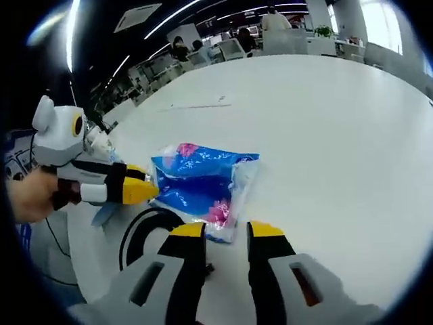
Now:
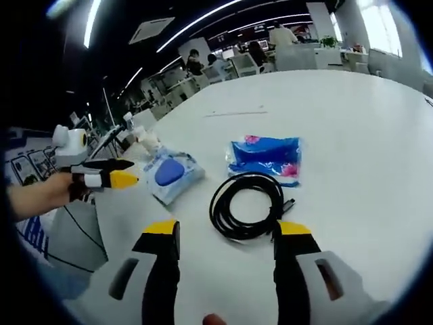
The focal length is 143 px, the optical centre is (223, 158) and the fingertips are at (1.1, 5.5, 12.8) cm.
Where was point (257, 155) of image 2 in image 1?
[178, 181]
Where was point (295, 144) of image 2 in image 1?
[229, 175]
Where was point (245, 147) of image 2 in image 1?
[168, 166]
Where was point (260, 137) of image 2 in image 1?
[198, 147]
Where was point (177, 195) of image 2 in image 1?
[107, 218]
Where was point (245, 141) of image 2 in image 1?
[177, 153]
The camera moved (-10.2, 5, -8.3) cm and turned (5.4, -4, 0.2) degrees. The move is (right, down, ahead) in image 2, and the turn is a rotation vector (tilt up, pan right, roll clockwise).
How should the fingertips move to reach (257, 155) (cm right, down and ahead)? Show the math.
Same point in image 1: (178, 181)
Lens distortion: small
With the camera's turn undone = (178, 181) rotated by (-5.4, 4, -0.2) degrees = (188, 195)
Disparity in x = 188 - 257 = -69 px
Pixels from centre = 188 - 223 = -35 px
Depth = (focal length * move right - pixels from centre * move ahead) / disparity = (143 * (-10.2) - (-35) * (-8.3)) / (-69) = (-1458.6 - 290.5) / (-69) = -1749.1 / (-69) = 25.3 cm
Right of the camera = (x - centre x) * depth / focal length = (257 - 223) * 25.3 / 143 = 6.0 cm
Down from the camera = (y - centre y) * depth / focal length = (155 - 158) * 25.3 / 143 = -0.5 cm
From the fingertips = (right, down, depth) - fingertips = (6.0, -0.5, 25.3) - (1.1, 5.5, 12.8) = (4.9, -6.0, 12.5) cm
Would the fingertips close on that exact spot? no
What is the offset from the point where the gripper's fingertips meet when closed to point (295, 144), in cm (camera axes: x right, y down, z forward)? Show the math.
Same point in image 1: (229, 175)
Lens distortion: too large to triangulate
Estimated depth: about 20.5 cm
Right of the camera: about 11.3 cm
Down from the camera: about -2.3 cm
From the fingertips = (right, down, depth) - fingertips = (11.3, -2.3, 20.5) - (1.1, 5.5, 12.8) = (10.2, -7.8, 7.7) cm
Would the fingertips close on that exact spot? no
